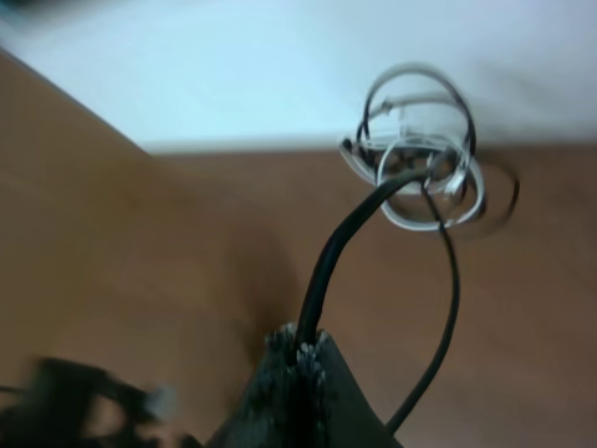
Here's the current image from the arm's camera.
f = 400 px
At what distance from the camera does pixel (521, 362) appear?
481 mm
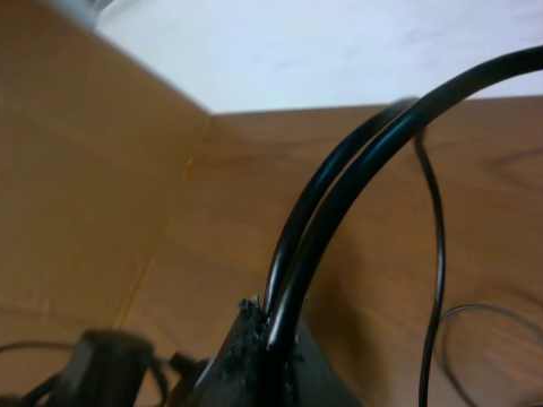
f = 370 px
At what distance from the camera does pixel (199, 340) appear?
740 mm
